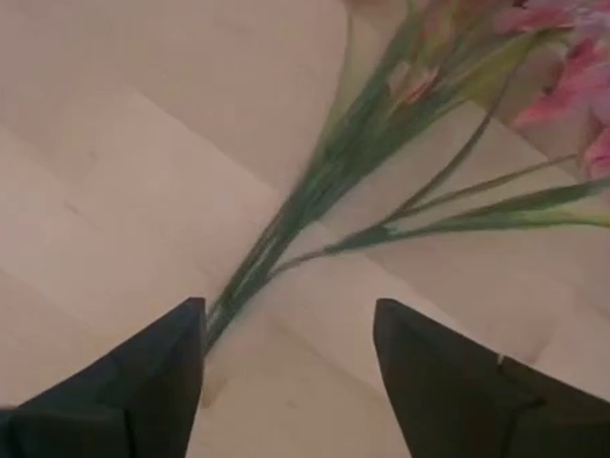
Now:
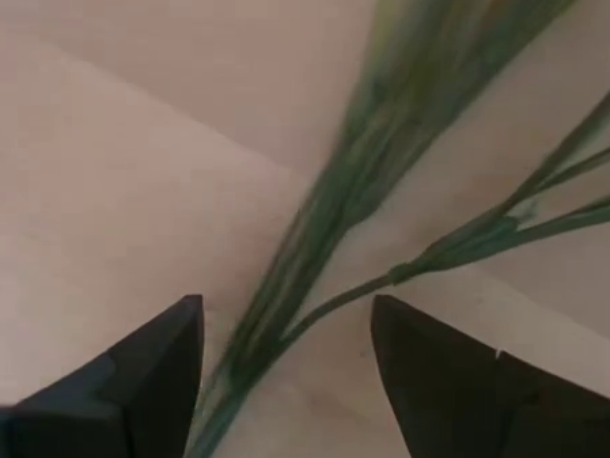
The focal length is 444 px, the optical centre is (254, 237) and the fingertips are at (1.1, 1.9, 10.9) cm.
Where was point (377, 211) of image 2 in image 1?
[320, 214]
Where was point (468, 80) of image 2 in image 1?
[378, 152]
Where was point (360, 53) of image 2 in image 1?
[320, 128]
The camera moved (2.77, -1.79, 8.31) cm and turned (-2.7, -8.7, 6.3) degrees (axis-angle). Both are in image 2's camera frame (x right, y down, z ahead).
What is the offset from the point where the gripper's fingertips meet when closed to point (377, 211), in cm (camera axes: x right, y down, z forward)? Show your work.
Same point in image 1: (320, 214)
Lens distortion: small
Corrected for the turn = (320, 214) rotated by (2.7, 8.7, -6.3) degrees = (387, 181)
Shift in y = 181 - 211 = -30 px
Pixels from centre = 181 - 237 = -56 px
Depth = (focal length * move down - pixels from centre * move ahead) / shift = (444 * (-1.79) - (-56) * 8.31) / (-30) = (-794.76 - (-465.36)) / (-30) = -329.4 / (-30) = 11.0 cm
Right of the camera = (x - centre x) * depth / focal length = (377 - 254) * 11.0 / 444 = 3.0 cm
Down from the camera = (y - centre y) * depth / focal length = (211 - 237) * 11.0 / 444 = -0.6 cm
Offset = (right, down, depth) - fingertips = (3.0, -0.6, 11.0) - (1.1, 1.9, 10.9) = (1.9, -2.5, 0.1) cm
Would closing now pinch that exact spot? no
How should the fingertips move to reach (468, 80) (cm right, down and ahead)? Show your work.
Same point in image 1: (378, 152)
Lens distortion: small
Corrected for the turn = (378, 152) rotated by (2.7, 8.7, -6.3) degrees = (444, 107)
Shift in y = 107 - 80 = 27 px
Pixels from centre = 107 - 237 = -130 px
Depth = (focal length * move down - pixels from centre * move ahead) / shift = (444 * (-1.79) - (-130) * 8.31) / 27 = (-794.76 - (-1080.3)) / 27 = 285.54 / 27 = 10.6 cm
Right of the camera = (x - centre x) * depth / focal length = (468 - 254) * 10.6 / 444 = 5.1 cm
Down from the camera = (y - centre y) * depth / focal length = (80 - 237) * 10.6 / 444 = -3.7 cm
Offset = (right, down, depth) - fingertips = (5.1, -3.7, 10.6) - (1.1, 1.9, 10.9) = (4.0, -5.6, -0.3) cm
Would closing now pinch that exact spot? no
